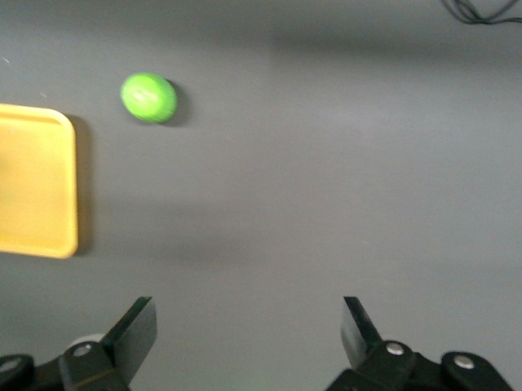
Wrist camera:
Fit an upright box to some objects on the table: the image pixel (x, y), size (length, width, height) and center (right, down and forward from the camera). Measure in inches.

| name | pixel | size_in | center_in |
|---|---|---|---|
| green ball | [149, 97] | [2.9, 2.8, 2.5] | [-6.9, -6.1, 20.0] |

